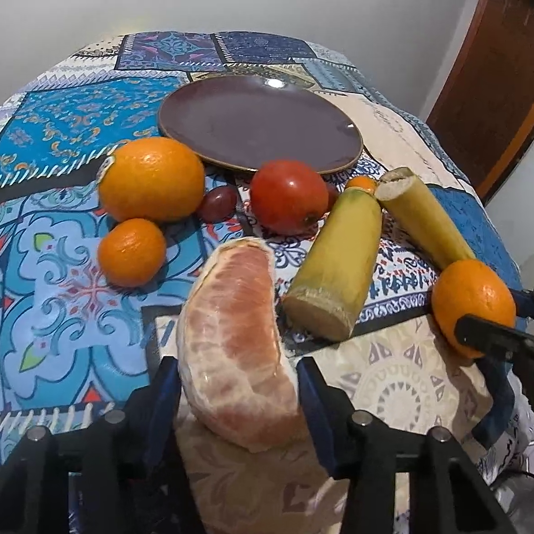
- In a per-half count of items, which half's total, left or right, does the small mandarin located at <132, 252> not add to?
- Right.
- For an observer way out past the grape located at <218, 204> and the peeled pomelo wedge, facing the camera, which would be the background object, the peeled pomelo wedge or the grape located at <218, 204>?
- The peeled pomelo wedge.
- If depth is the z coordinate along the optical axis, pointing away from the lens, is the depth of the peeled pomelo wedge lower than that of the grape located at <218, 204>?
- Yes.
- If a wiper moved rightward across the whole photo, which would it pass later, the small mandarin located at <132, 252> or the peeled pomelo wedge?
- The peeled pomelo wedge.
